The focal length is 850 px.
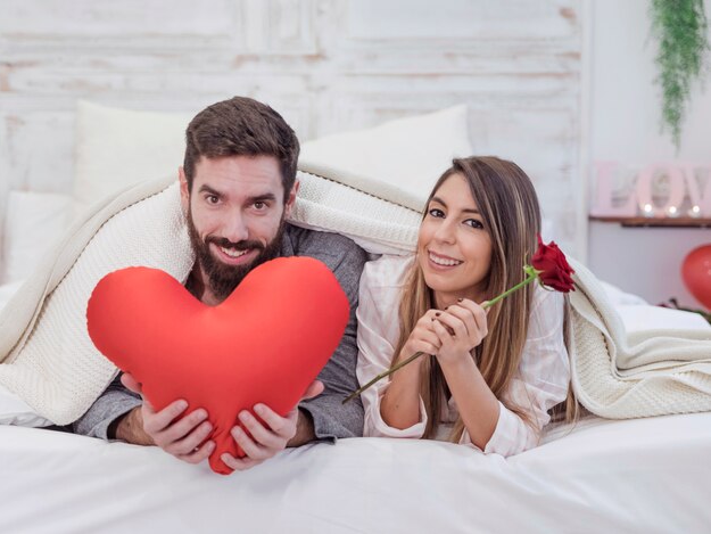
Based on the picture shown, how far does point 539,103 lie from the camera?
8.79ft

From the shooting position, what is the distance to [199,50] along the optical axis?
2711mm

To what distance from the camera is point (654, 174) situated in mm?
2698

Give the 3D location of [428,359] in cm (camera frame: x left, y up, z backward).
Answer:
(-11, -14, -127)

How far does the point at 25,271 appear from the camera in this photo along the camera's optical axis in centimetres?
243

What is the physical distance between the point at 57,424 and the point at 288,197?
50 centimetres

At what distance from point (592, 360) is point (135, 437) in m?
0.70

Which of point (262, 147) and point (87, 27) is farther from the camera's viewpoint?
point (87, 27)

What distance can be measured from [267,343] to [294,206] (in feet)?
1.60

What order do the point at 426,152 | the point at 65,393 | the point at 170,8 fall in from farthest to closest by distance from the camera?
the point at 170,8 → the point at 426,152 → the point at 65,393

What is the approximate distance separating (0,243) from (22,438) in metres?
1.65

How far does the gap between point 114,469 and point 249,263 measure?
38cm

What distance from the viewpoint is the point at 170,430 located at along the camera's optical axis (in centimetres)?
101

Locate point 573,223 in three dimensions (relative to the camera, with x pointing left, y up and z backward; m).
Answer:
(-0.70, 0.14, -2.72)

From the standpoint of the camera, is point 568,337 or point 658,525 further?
point 568,337

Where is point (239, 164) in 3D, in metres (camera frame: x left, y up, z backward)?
(0.18, 0.16, -1.30)

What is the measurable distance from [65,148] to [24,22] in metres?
0.42

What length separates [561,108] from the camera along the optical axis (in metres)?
2.68

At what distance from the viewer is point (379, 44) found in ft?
8.84

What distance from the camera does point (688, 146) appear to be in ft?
8.99

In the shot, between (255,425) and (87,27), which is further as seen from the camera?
(87,27)

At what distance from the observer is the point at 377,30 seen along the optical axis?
2.69 metres

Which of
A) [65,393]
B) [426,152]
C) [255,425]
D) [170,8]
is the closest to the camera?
[255,425]
